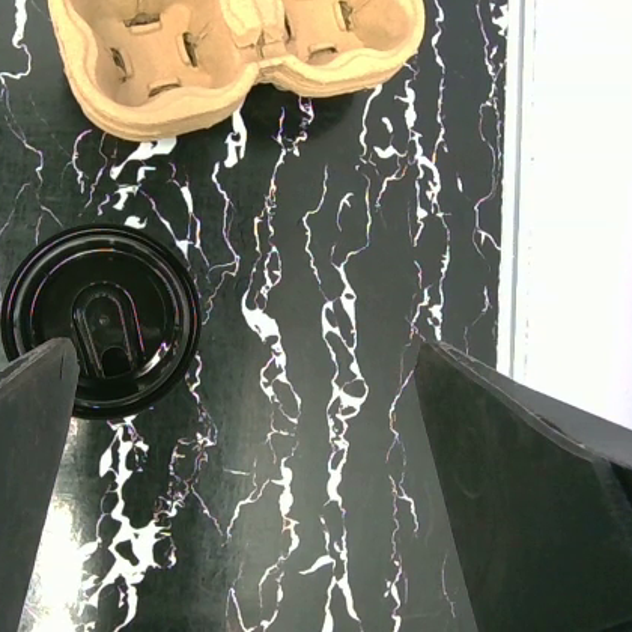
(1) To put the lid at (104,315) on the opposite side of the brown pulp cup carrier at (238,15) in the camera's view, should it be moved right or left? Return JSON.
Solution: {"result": "right"}
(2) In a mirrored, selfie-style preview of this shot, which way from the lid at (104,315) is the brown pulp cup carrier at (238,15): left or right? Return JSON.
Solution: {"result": "left"}
